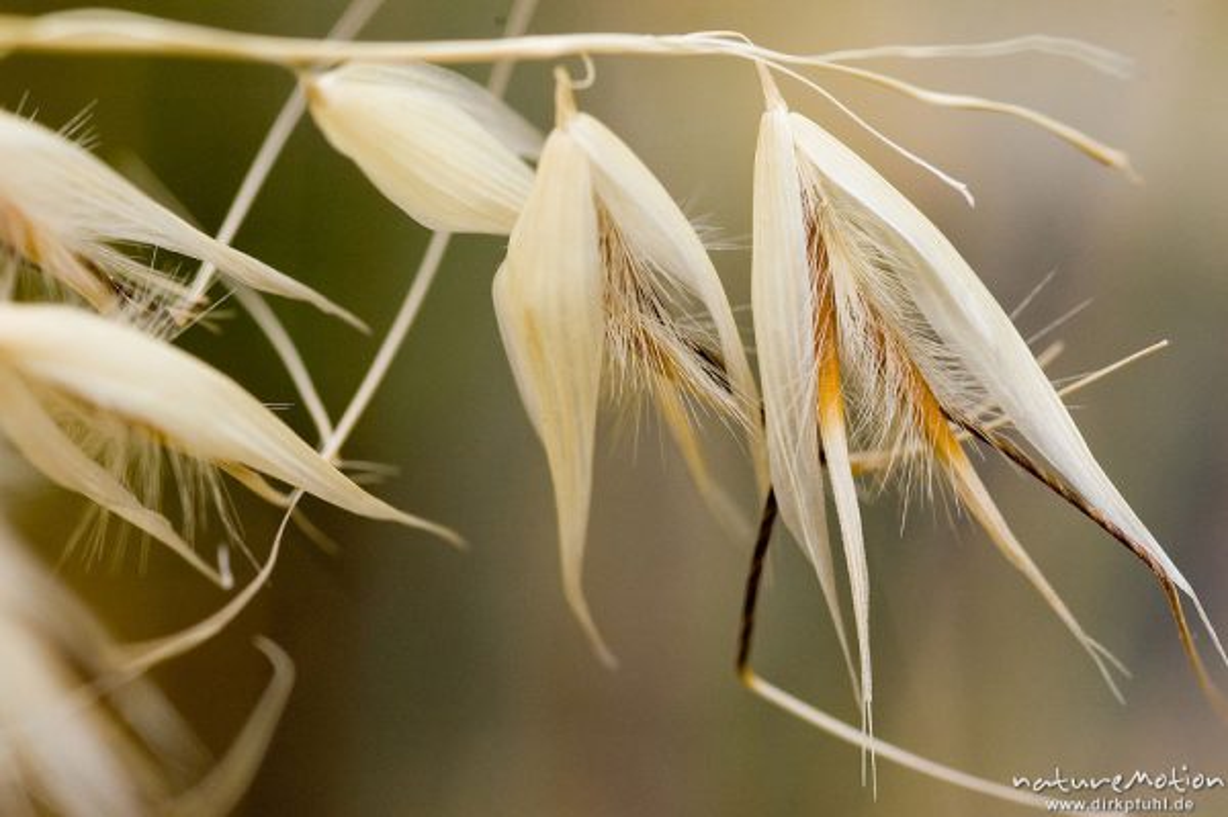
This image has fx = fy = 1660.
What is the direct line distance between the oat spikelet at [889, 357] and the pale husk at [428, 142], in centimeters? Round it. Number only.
2
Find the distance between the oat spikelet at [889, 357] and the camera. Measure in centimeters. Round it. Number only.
6
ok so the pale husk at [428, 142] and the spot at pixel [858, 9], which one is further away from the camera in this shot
spot at pixel [858, 9]
